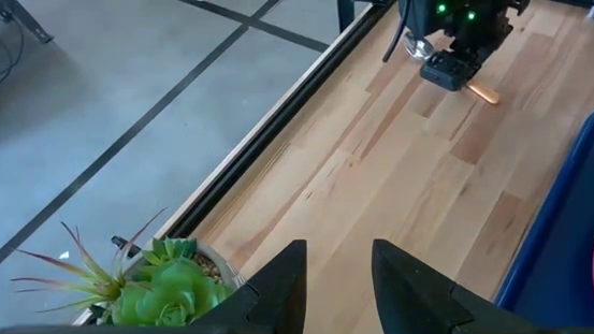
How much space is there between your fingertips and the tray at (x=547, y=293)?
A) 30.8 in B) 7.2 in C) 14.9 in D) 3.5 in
C
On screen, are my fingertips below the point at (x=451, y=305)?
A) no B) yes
A
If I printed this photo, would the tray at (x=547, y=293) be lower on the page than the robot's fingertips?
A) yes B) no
A
